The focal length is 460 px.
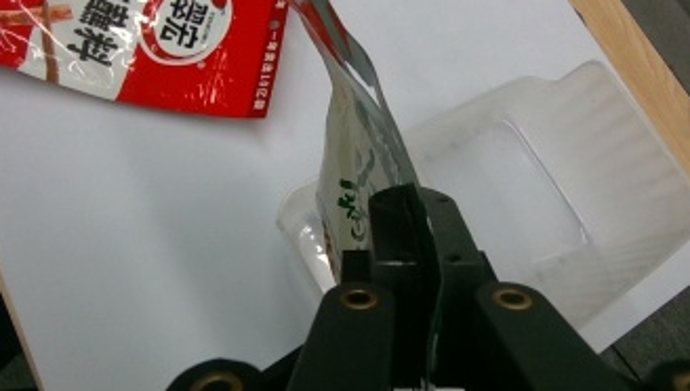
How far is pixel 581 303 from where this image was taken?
10.75 inches

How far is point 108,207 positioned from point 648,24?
1552 millimetres

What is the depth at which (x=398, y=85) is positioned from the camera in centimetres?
36.0

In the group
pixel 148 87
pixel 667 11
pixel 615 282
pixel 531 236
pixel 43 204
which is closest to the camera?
pixel 615 282

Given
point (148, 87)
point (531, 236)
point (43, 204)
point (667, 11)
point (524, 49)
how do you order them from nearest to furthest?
point (43, 204) < point (148, 87) < point (531, 236) < point (524, 49) < point (667, 11)

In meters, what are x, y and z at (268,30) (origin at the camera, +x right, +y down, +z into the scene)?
(-0.055, -0.120, 0.333)

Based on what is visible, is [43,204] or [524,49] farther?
[524,49]

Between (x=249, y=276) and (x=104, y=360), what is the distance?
0.092 metres

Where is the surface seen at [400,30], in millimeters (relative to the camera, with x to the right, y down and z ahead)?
(47, -137, 377)

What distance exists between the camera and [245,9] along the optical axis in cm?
34.3

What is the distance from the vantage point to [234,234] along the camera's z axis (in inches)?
11.90

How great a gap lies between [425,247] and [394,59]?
0.306 m

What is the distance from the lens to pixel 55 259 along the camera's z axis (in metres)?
0.279

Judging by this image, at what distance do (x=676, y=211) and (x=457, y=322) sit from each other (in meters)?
0.276

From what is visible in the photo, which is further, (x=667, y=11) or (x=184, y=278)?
(x=667, y=11)

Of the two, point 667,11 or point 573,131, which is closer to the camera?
point 573,131

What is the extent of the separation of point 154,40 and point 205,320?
0.651 ft

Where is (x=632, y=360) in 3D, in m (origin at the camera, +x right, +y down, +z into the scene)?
(0.663, 0.381, 1.016)

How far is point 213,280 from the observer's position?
29.1 cm

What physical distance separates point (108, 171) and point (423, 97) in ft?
0.759

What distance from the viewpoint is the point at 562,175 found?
35.2 cm

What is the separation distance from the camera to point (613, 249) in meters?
0.319

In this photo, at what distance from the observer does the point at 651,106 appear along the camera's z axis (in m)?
0.432
